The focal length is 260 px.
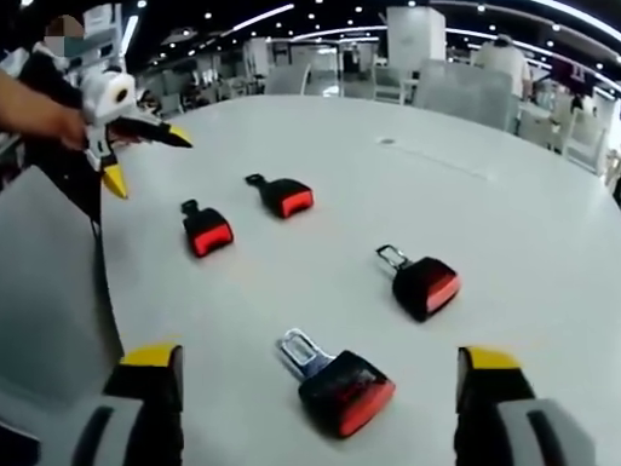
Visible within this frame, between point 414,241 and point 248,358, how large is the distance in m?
0.214

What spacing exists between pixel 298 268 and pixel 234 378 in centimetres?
12.7

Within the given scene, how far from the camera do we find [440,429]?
12.0 cm

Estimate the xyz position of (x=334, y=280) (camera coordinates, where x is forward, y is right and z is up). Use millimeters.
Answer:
(241, 23, -45)

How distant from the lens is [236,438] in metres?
0.127

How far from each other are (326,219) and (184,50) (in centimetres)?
702.9

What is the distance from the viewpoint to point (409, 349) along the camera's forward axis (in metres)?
0.176

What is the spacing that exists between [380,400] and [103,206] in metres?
0.618

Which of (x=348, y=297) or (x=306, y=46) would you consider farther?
(x=306, y=46)

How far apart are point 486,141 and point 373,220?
0.625 meters

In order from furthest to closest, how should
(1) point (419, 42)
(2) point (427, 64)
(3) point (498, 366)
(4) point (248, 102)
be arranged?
1. (1) point (419, 42)
2. (4) point (248, 102)
3. (2) point (427, 64)
4. (3) point (498, 366)

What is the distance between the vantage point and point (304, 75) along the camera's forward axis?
1.413 m

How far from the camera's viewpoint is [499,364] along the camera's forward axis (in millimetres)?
72

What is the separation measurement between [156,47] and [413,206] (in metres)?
7.179

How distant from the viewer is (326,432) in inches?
5.15

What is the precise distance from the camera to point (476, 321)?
185 millimetres

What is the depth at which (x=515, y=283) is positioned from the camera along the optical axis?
20.9cm

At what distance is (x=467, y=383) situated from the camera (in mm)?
72

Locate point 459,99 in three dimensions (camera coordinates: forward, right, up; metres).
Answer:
(0.860, 0.644, 0.580)

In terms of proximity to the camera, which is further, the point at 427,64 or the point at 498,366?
the point at 427,64

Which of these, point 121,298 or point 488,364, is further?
point 121,298

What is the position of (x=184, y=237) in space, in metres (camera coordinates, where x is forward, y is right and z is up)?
(0.313, -0.168, -0.006)

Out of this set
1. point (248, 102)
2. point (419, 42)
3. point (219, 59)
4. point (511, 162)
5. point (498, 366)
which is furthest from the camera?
point (219, 59)
